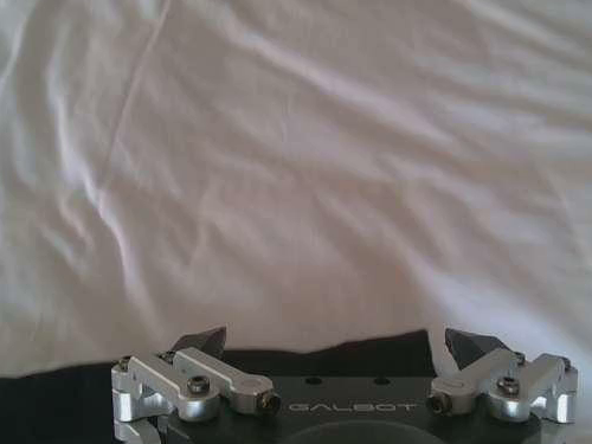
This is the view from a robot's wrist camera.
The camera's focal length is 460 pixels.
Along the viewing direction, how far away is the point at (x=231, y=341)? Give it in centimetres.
approximately 32.9 cm
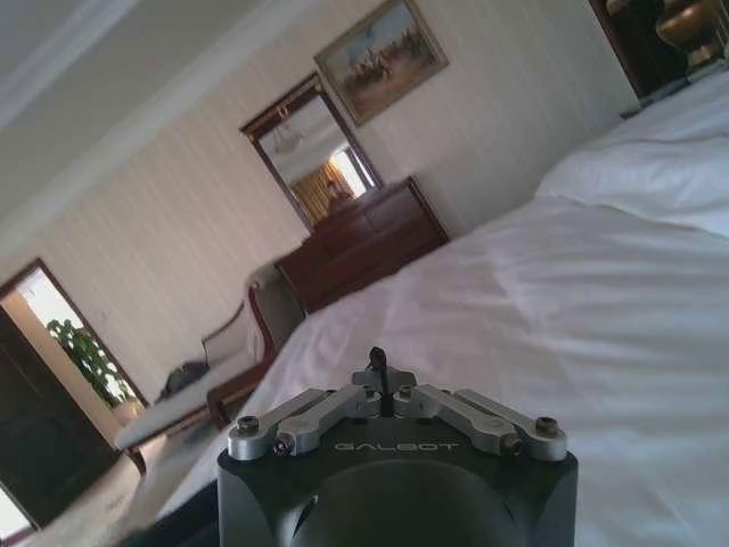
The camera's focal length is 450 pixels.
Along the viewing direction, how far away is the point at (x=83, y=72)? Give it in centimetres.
approximately 269.6 cm
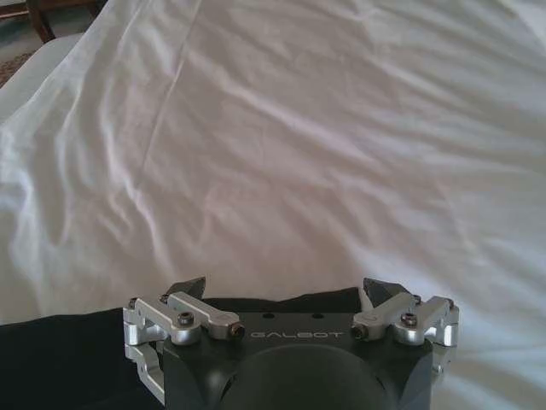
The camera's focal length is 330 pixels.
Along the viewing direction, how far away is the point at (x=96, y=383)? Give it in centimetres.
approximately 29.5 cm
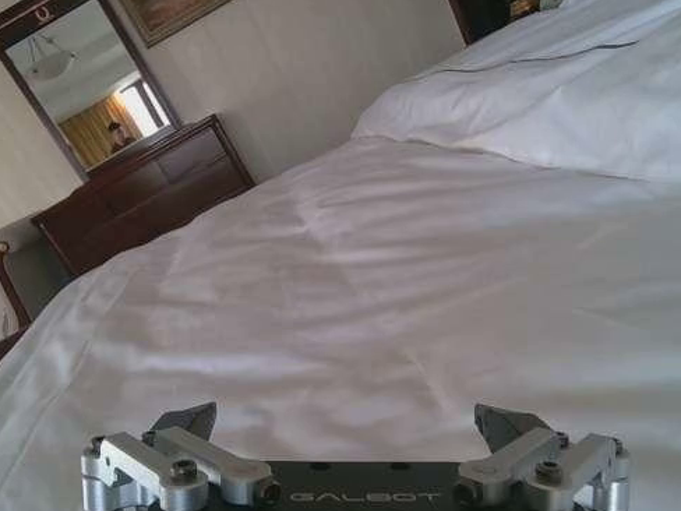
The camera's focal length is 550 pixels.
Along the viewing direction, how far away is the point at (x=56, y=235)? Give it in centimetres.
approximately 295.8 cm
